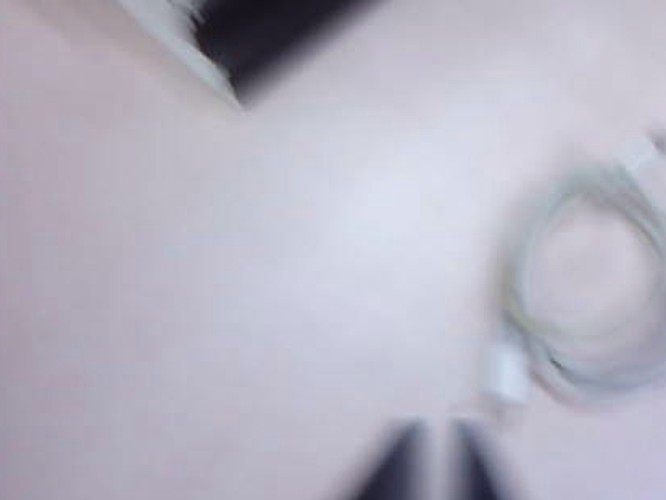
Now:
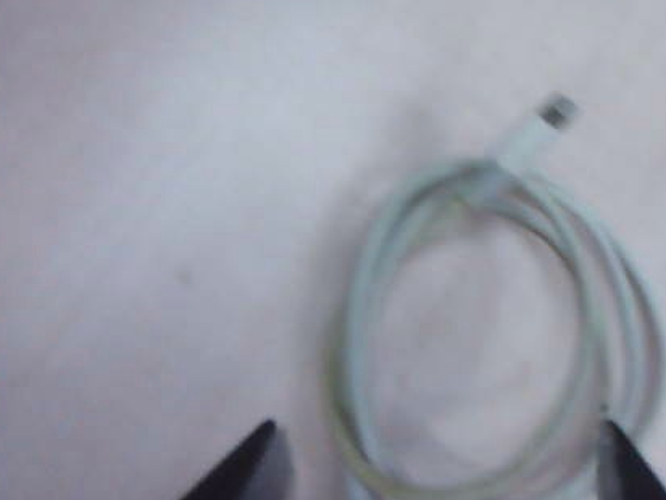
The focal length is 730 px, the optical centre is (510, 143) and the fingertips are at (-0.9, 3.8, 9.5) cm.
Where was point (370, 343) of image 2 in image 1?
[535, 262]
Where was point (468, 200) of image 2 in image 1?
[605, 190]
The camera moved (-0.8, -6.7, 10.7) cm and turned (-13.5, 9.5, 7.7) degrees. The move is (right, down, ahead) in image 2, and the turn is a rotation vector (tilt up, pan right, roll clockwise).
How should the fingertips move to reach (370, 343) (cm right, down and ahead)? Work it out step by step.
Same point in image 1: (535, 262)
Lens distortion: small
With the camera's turn undone = (535, 262) rotated by (13.5, -9.5, -7.7) degrees = (418, 93)
Disparity in y = 93 - 343 = -250 px
Pixels from centre = 93 - 143 = -50 px
Depth = (focal length * move down - pixels from centre * move ahead) / disparity = (730 * (-6.7) - (-50) * 10.7) / (-250) = (-4891 - (-535)) / (-250) = -4356 / (-250) = 17.4 cm
Right of the camera = (x - centre x) * depth / focal length = (370 - 510) * 17.4 / 730 = -3.3 cm
Down from the camera = (y - centre y) * depth / focal length = (343 - 143) * 17.4 / 730 = 4.8 cm
From the fingertips = (right, down, depth) - fingertips = (-3.3, 4.8, 17.4) - (-0.9, 3.8, 9.5) = (-2.4, 1.0, 7.9) cm
If I closed now, would that point be between the fingertips? no
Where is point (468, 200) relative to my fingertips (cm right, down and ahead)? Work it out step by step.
Same point in image 1: (605, 190)
Lens distortion: small
With the camera's turn undone = (605, 190) rotated by (13.5, -9.5, -7.7) degrees = (477, 12)
Disparity in y = 12 - 200 = -188 px
Pixels from centre = 12 - 143 = -131 px
Depth = (focal length * move down - pixels from centre * move ahead) / disparity = (730 * (-6.7) - (-131) * 10.7) / (-188) = (-4891 - (-1401.7)) / (-188) = -3489.3 / (-188) = 18.6 cm
Right of the camera = (x - centre x) * depth / focal length = (468 - 510) * 18.6 / 730 = -1.1 cm
Down from the camera = (y - centre y) * depth / focal length = (200 - 143) * 18.6 / 730 = 1.5 cm
From the fingertips = (right, down, depth) - fingertips = (-1.1, 1.5, 18.6) - (-0.9, 3.8, 9.5) = (-0.2, -2.3, 9.1) cm
If I closed now, would that point be between the fingertips? no
